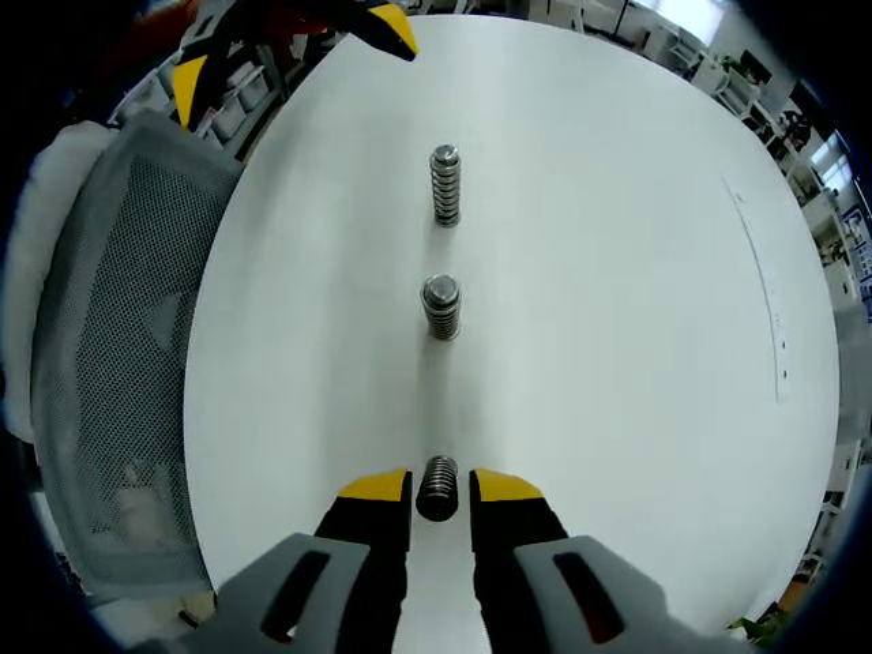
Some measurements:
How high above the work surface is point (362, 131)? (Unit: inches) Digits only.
0.0
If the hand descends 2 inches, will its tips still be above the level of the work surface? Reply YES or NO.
NO.
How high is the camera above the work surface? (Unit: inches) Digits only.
6.3
